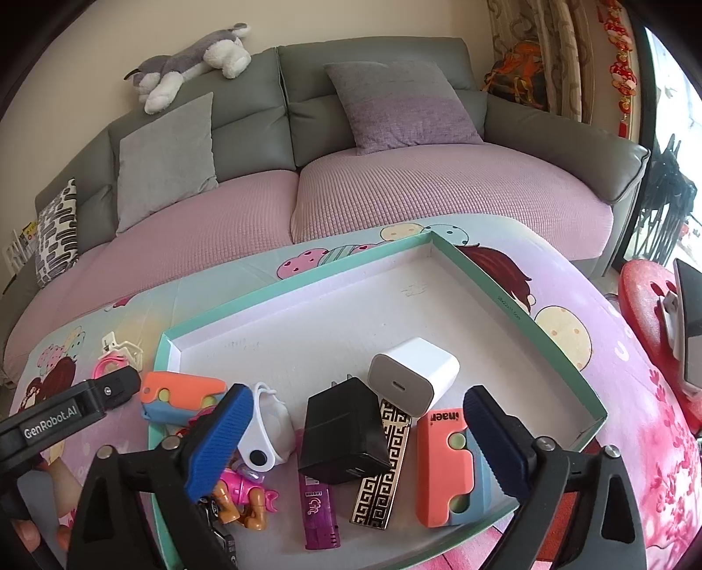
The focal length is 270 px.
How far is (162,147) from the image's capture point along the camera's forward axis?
562 millimetres

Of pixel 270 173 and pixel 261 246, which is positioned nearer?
pixel 261 246

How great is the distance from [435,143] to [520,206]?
0.39 m

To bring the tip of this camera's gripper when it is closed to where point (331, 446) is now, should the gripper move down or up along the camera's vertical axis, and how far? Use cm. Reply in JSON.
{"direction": "down", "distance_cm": 3.0}

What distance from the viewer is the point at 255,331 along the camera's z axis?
0.23 metres

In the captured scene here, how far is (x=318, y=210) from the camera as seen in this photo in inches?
17.31

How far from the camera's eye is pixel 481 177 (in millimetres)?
444

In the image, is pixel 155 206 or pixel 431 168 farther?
pixel 155 206

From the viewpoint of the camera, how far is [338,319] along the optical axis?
231 millimetres

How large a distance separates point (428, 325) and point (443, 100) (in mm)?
788

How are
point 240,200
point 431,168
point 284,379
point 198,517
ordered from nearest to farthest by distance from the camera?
point 198,517, point 284,379, point 431,168, point 240,200

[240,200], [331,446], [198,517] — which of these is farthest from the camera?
[240,200]

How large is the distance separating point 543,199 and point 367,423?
54.6 centimetres

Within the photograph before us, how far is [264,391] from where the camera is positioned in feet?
0.53

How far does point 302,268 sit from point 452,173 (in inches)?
14.76

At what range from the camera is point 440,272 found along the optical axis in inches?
9.98

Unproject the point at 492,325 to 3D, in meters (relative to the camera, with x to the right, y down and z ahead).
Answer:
(0.112, 0.013, 0.201)

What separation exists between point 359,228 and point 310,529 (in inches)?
15.06

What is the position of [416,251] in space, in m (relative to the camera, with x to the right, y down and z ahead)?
(0.061, -0.058, 0.261)

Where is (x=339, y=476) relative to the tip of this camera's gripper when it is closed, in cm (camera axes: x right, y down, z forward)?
(-1.0, 5.3, -0.4)

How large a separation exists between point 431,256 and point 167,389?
26.7 centimetres

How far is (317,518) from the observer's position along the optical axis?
117 millimetres

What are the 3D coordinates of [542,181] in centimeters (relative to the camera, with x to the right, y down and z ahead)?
(41.5, -28.6, 44.5)

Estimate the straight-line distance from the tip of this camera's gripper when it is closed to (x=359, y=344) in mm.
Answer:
81

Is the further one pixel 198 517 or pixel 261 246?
pixel 261 246

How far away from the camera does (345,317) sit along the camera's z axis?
9.12 inches

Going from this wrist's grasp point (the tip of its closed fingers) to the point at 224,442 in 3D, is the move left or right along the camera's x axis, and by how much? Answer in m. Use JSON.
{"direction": "left", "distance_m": 0.047}
